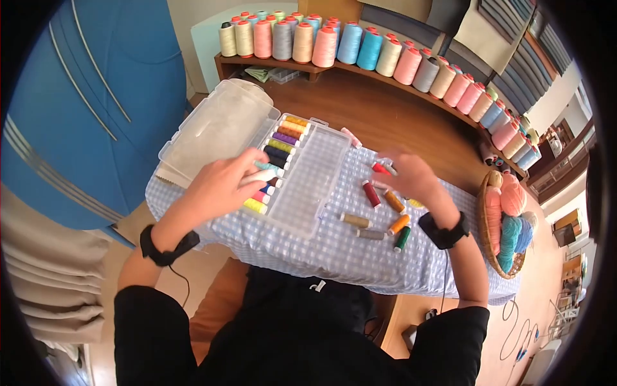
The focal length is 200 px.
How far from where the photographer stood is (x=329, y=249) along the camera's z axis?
1.120ft

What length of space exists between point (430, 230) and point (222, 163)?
331mm

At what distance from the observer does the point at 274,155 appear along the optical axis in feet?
1.17

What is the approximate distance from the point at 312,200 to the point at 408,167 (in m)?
0.19

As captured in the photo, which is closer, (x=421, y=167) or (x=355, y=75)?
(x=421, y=167)

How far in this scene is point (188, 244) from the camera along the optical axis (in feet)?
0.84

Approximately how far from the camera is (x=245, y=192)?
9.83 inches

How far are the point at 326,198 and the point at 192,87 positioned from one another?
2.05m

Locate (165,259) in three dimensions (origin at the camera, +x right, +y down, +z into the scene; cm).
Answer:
(-20.5, 10.1, 23.5)

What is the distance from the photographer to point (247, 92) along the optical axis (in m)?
0.40

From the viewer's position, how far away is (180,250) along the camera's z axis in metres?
0.25

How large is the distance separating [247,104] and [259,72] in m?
0.21

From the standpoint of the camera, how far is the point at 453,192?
409mm

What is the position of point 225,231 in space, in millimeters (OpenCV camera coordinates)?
(-140, 73, 348)

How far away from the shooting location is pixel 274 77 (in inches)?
20.90

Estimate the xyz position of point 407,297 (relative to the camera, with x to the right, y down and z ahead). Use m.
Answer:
(0.333, 0.324, 0.484)

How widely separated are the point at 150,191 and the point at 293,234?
34.9 cm

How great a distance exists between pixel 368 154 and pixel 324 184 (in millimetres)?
136

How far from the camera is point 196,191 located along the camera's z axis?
212 mm
